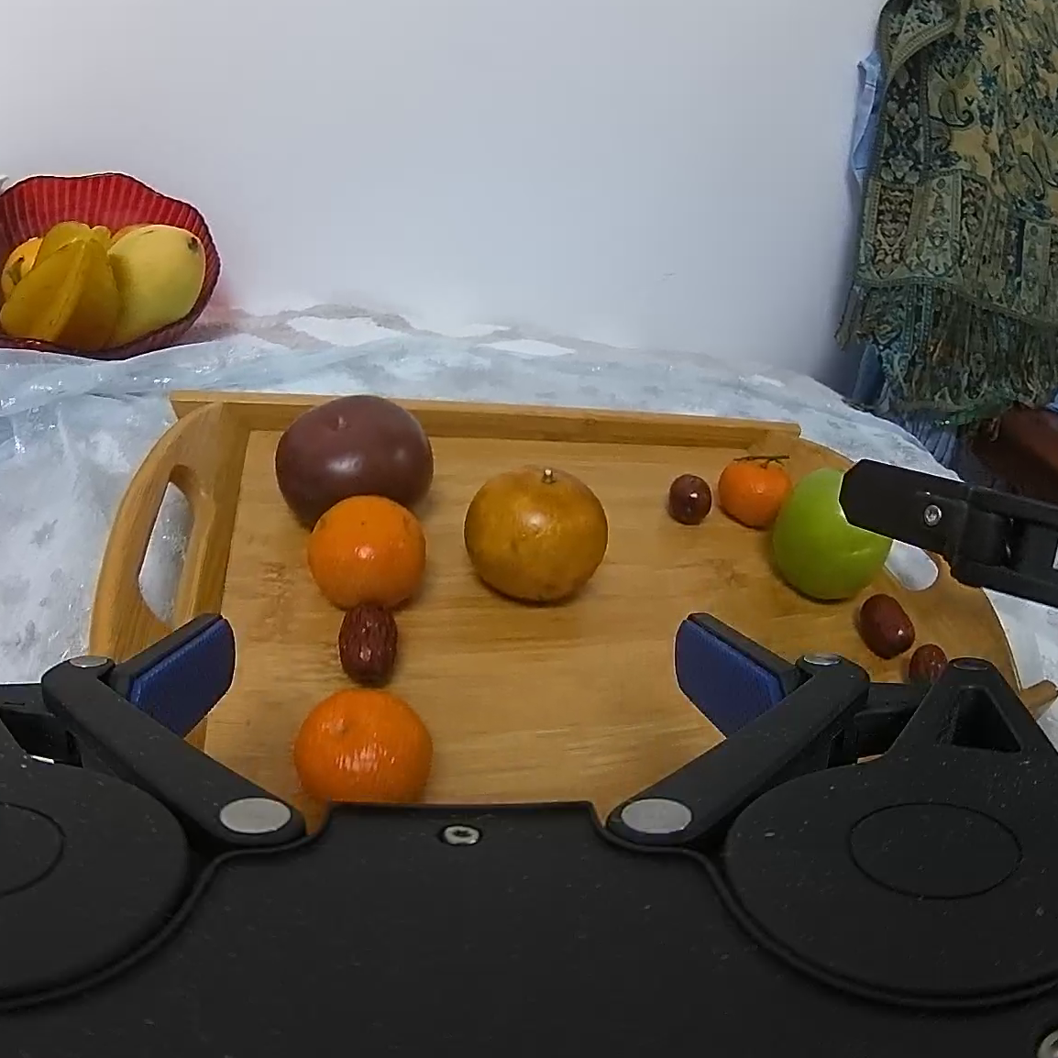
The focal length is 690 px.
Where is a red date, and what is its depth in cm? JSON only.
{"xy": [368, 655], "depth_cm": 20.8}
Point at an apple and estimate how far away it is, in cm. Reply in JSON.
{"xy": [820, 542], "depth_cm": 26.8}
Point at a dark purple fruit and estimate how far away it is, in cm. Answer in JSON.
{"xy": [354, 473], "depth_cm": 26.4}
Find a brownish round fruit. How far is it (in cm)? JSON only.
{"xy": [535, 535], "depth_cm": 24.0}
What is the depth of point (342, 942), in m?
0.044
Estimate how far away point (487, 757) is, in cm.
19.6
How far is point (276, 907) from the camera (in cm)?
4.8
